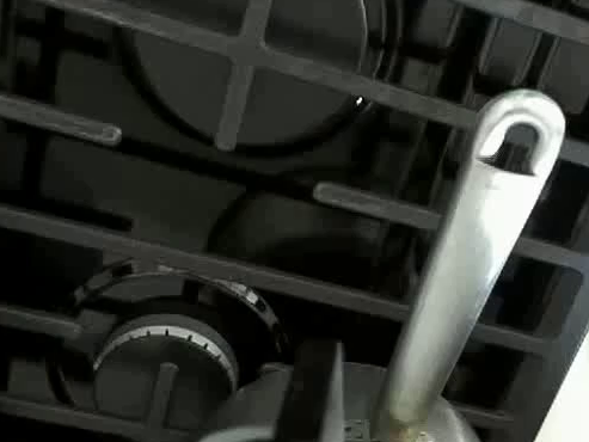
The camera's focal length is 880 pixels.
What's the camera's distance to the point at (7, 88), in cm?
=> 40.5 centimetres
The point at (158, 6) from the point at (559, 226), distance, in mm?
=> 216 millimetres
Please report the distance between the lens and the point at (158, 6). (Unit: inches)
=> 16.0 inches
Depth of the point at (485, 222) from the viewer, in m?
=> 0.292 metres
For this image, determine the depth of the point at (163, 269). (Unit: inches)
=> 17.3 inches
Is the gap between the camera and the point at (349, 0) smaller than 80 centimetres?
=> Yes
